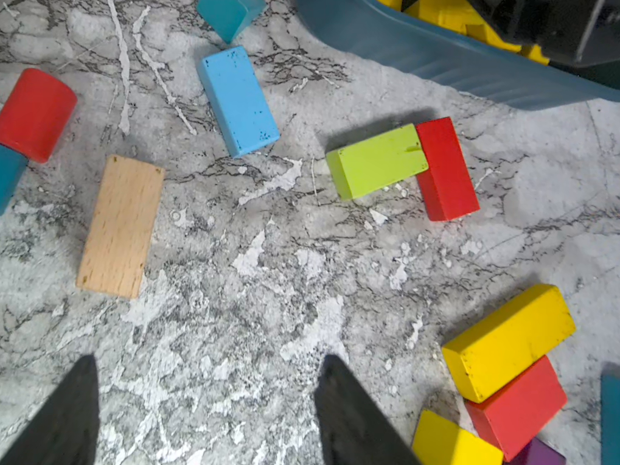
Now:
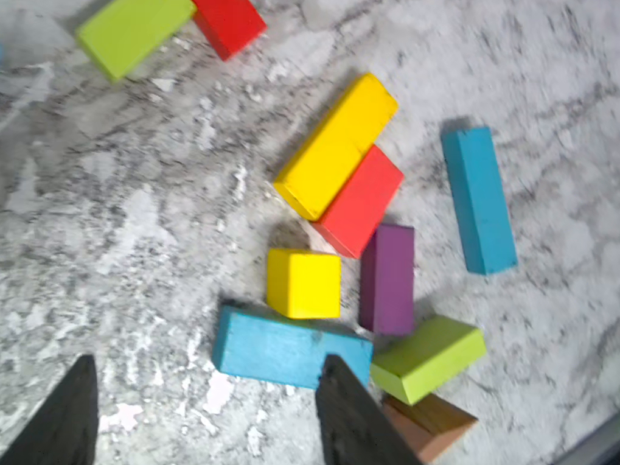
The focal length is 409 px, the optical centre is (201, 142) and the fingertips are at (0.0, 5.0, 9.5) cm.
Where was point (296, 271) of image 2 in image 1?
[462, 448]
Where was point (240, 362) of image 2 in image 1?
out of view
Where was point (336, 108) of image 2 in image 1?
[519, 305]
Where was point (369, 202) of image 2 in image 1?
[531, 411]
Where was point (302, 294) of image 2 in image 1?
out of view
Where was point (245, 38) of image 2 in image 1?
[460, 210]
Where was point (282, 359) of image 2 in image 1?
out of view
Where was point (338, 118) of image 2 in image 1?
[520, 316]
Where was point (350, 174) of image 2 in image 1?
[519, 374]
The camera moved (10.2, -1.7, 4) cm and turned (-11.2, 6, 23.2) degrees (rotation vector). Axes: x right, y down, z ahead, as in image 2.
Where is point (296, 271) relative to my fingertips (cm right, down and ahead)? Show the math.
Same point in image 1: (462, 448)
Lens distortion: small
Corrected for the turn = (462, 448) rotated by (11.2, -6, -23.2) degrees = (455, 229)
Disparity in x = 455 - 296 = 159 px
Pixels from centre = 455 - 201 = 254 px
Depth = (focal length × move right - pixels from centre × move ahead) / disparity = (409 × 10.2 - 254 × 4) / 159 = (4171.8 - 1016) / 159 = 3155.8 / 159 = 19.8 cm
Right of the camera ≈ 4.6 cm
Down from the camera ≈ 5.8 cm
From the fingertips = (right, down, depth) - fingertips = (4.6, 5.8, 19.8) - (0.0, 5.0, 9.5) = (4.6, 0.8, 10.3) cm
If I closed now, would that point be between the fingertips? no
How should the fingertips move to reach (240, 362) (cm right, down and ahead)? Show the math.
Same point in image 1: out of view, so can't triangulate
Depth by eye ≈ 20.6 cm
Right of the camera ≈ 2.0 cm
Down from the camera ≈ 10.3 cm
From the fingertips = (right, down, depth) - fingertips = (2.0, 10.3, 20.6) - (0.0, 5.0, 9.5) = (2.0, 5.3, 11.1) cm
If I closed now, would that point be between the fingertips? no
